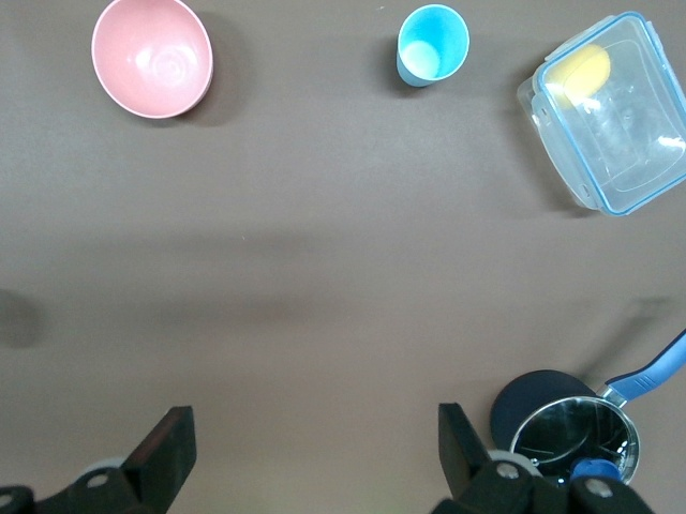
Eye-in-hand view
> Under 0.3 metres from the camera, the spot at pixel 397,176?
No.
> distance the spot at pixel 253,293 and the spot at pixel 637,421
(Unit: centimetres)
Approximately 59.9 centimetres.
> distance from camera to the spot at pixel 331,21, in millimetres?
Approximately 507 millimetres.
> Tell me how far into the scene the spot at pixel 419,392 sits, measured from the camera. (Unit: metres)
Approximately 0.604 metres.
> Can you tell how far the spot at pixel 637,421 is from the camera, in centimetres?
Approximately 61.6 centimetres.
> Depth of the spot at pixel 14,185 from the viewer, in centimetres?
Approximately 53.7 centimetres.
